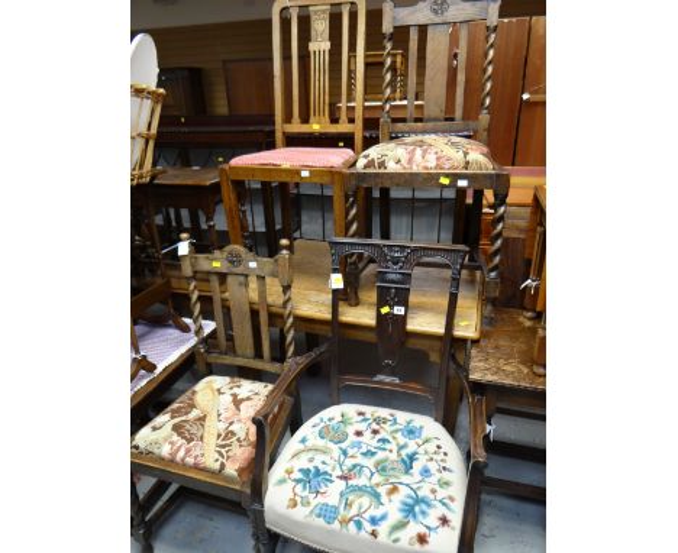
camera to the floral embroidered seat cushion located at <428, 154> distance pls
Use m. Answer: ~1.55 m
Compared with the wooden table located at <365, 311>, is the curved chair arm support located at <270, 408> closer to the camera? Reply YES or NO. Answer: YES
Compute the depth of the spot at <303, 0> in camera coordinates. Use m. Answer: ~1.84 m
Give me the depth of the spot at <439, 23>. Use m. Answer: ~1.70 m
